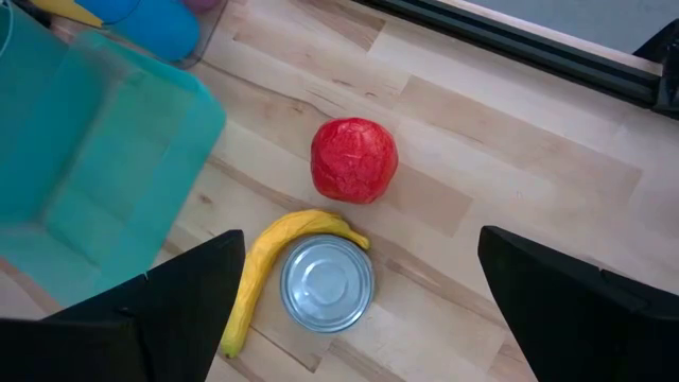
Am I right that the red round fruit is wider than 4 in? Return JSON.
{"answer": false}
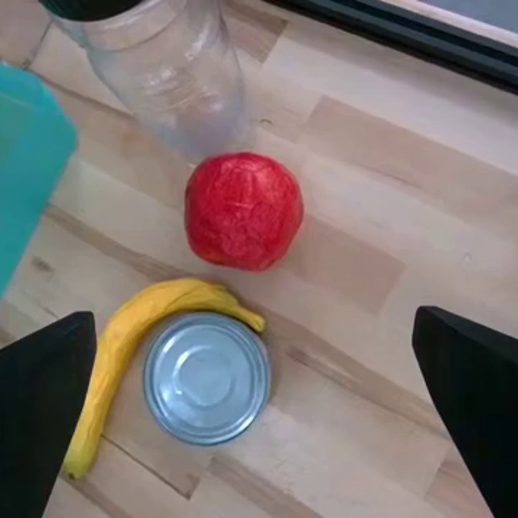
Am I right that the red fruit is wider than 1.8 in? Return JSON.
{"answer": true}
